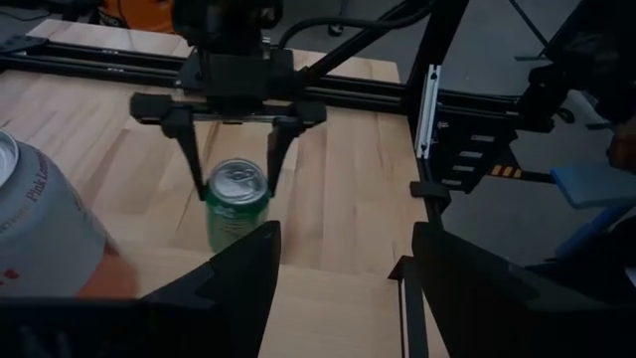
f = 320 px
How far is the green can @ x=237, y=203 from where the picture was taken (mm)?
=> around 294 mm
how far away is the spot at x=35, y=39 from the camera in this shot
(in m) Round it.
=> around 0.59 m
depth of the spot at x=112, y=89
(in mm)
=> around 553 mm
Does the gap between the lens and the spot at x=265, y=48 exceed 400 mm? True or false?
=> false
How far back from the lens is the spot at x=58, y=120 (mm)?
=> around 493 mm
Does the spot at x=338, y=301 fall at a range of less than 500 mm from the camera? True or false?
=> true
